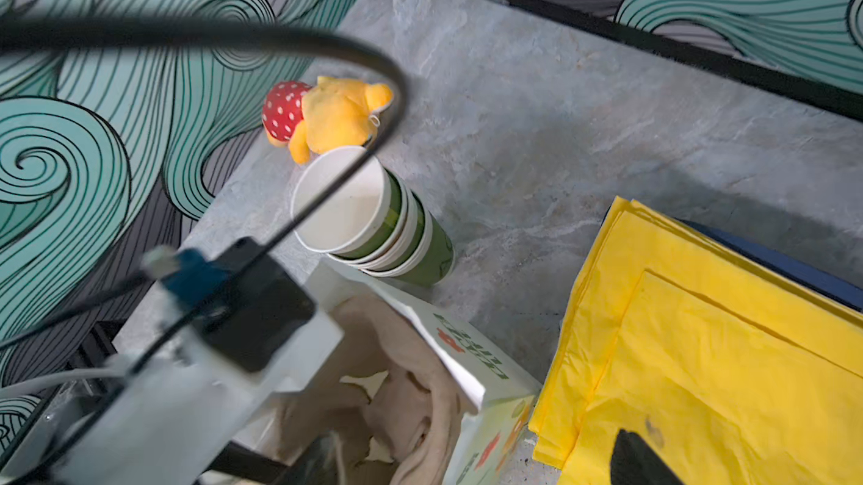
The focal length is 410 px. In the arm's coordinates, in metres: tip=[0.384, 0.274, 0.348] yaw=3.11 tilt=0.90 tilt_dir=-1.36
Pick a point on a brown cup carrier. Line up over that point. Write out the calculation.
Brown cup carrier: pixel (409, 416)
Going straight down, the gripper lands at: (565, 418)
Gap right in the image ≈ -0.078 m
Gap up in the image ≈ 0.005 m
Image right, in the arm's axes = (cos(yaw), sin(yaw)) = (cos(3.11), sin(3.11)) = (-1.000, 0.032)
Image up, in the arm's axes = (-sin(yaw), cos(yaw)) = (-0.032, -1.000)
Move = gap right · image right + gap up · image up = -0.078 · (-1.000, 0.032) + 0.005 · (-0.032, -1.000) = (0.078, -0.007) m
New position = tip + move = (0.384, 0.274) + (0.078, -0.007) = (0.462, 0.267) m
Length of the move = √(0.078² + (-0.007)²) = 0.078 m
Lined up already (within 0.02 m)? 0.078 ≥ 0.02, so no
